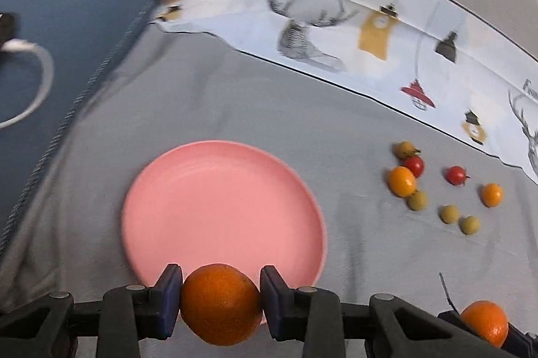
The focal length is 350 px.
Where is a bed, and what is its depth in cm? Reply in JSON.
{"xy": [232, 100], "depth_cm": 44.9}
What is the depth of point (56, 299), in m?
0.09
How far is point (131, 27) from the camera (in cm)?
44.5
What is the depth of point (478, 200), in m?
0.45
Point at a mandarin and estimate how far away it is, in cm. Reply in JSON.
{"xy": [221, 305], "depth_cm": 12.4}
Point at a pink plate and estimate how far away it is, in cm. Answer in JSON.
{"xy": [223, 213], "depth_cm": 35.4}
